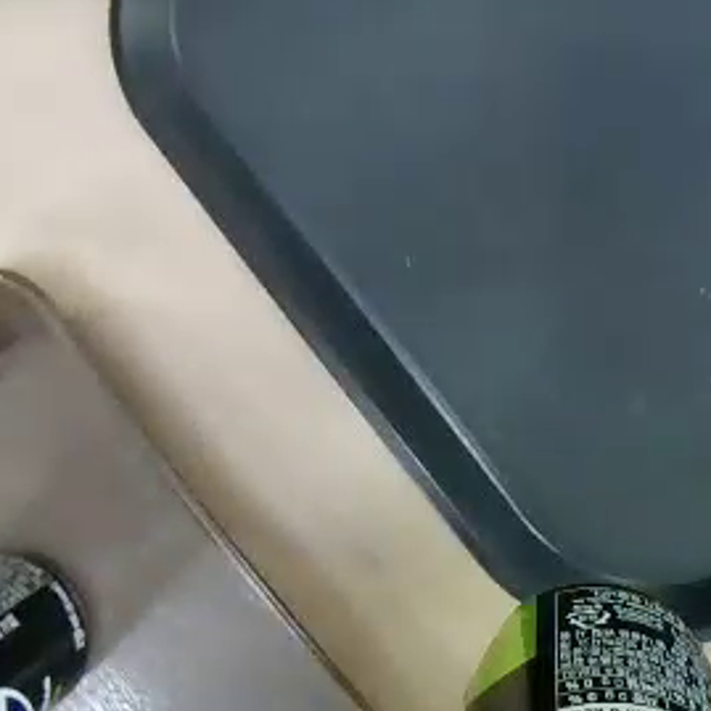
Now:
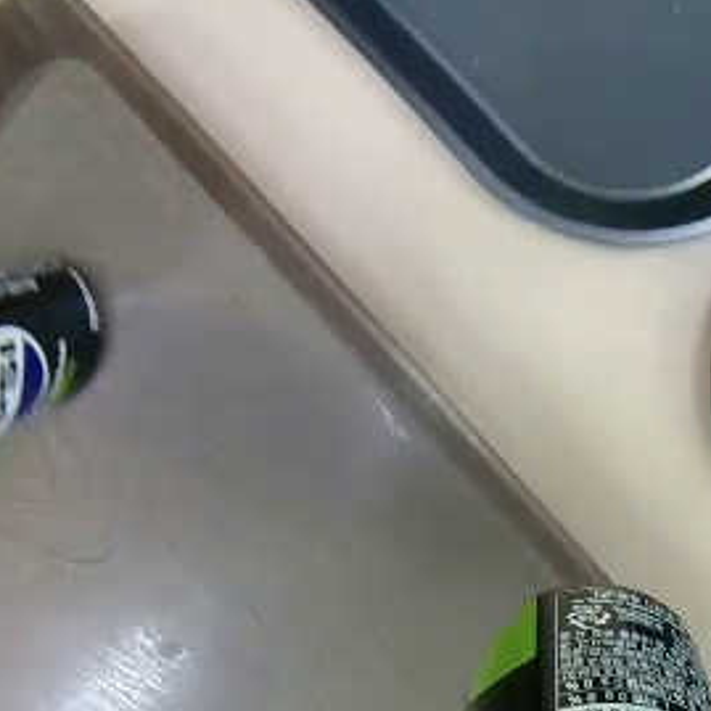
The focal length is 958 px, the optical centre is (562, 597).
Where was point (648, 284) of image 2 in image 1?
hidden
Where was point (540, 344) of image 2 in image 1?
out of view
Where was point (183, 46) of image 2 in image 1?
[166, 350]
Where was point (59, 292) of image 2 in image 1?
[40, 621]
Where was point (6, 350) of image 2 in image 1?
out of view
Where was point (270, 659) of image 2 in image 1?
out of view
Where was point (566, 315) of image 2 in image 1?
hidden
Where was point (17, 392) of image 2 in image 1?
out of view
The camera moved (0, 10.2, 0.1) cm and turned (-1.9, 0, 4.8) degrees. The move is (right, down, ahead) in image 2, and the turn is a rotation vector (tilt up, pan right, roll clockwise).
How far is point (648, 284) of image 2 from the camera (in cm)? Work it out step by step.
Match in image 1: hidden, so can't triangulate
Estimated depth: about 27.5 cm
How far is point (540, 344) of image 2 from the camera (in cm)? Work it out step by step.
Match in image 1: out of view, so can't triangulate
Estimated depth: about 28.4 cm
